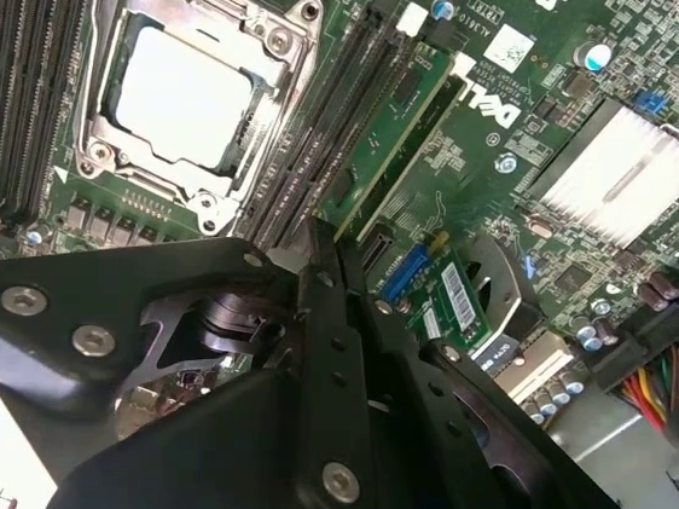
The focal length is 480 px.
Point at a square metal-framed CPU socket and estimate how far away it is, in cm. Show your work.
Location: (197, 79)
Edges: (82, 91), (287, 119)
Apparent span = sqrt((287 - 82)^2 + (119 - 91)^2) = 207 px
True span: about 7.8 cm
Distance = focal length * true span / apparent span = 480 * 7.8 / 207 = 18.1 cm
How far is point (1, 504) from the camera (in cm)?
19.6
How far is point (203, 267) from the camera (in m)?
0.106
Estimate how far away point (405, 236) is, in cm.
20.8
